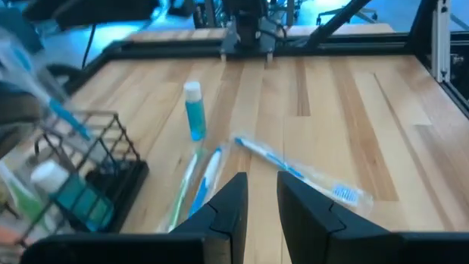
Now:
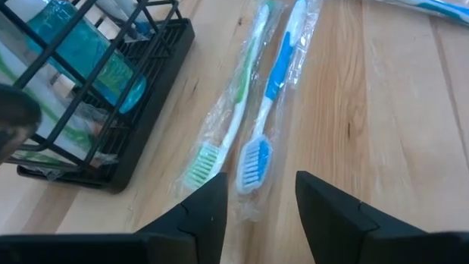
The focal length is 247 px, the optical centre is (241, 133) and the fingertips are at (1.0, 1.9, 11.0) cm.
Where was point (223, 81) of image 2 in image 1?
[164, 207]
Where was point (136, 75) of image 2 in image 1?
[109, 208]
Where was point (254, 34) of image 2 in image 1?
[185, 176]
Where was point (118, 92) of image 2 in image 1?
[97, 221]
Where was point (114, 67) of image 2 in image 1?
[98, 209]
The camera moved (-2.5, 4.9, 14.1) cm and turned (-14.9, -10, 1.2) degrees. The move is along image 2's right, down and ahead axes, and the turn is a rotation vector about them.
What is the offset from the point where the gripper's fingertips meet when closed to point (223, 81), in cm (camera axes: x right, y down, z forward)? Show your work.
In image 1: (164, 207)
Lens distortion: small
Corrected for the turn = (164, 207) rotated by (14.9, 10, -1.2) degrees = (212, 140)
Shift in y = 140 - 81 = 59 px
Pixels from centre = 140 - 133 = 7 px
Depth = (focal length * move down - pixels from centre * move ahead) / shift = (247 * 4.9 - 7 * 14.1) / 59 = (1210.3 - 98.7) / 59 = 1111.6 / 59 = 18.8 cm
Right of the camera = (x - centre x) * depth / focal length = (223 - 241) * 18.8 / 247 = -1.4 cm
Down from the camera = (y - centre y) * depth / focal length = (81 - 133) * 18.8 / 247 = -4.0 cm
From the fingertips = (right, down, depth) - fingertips = (-1.4, -4.0, 18.8) - (1.0, 1.9, 11.0) = (-2.4, -5.9, 7.8) cm
Between the fingers? no
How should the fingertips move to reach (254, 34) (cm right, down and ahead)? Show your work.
In image 1: (185, 176)
Lens distortion: small
Corrected for the turn = (185, 176) rotated by (14.9, 10, -1.2) degrees = (230, 112)
Shift in y = 112 - 34 = 78 px
Pixels from centre = 112 - 133 = -21 px
Depth = (focal length * move down - pixels from centre * move ahead) / shift = (247 * 4.9 - (-21) * 14.1) / 78 = (1210.3 - (-296.1)) / 78 = 1506.4 / 78 = 19.3 cm
Right of the camera = (x - centre x) * depth / focal length = (254 - 241) * 19.3 / 247 = 1.0 cm
Down from the camera = (y - centre y) * depth / focal length = (34 - 133) * 19.3 / 247 = -7.7 cm
From the fingertips = (right, down, depth) - fingertips = (1.0, -7.7, 19.3) - (1.0, 1.9, 11.0) = (0.0, -9.6, 8.3) cm
Between the fingers? no
